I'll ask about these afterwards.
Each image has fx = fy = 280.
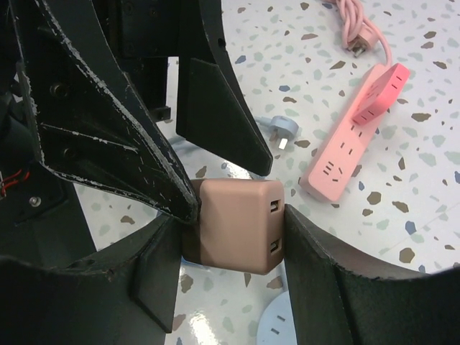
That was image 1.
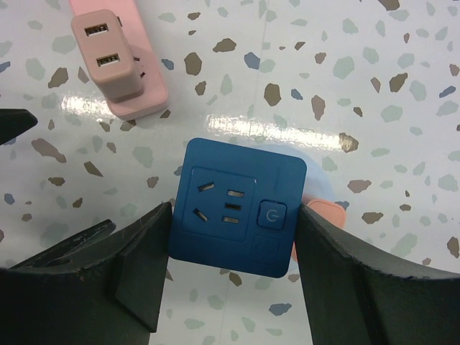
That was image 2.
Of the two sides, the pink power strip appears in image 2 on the left.
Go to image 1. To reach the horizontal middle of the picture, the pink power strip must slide left.
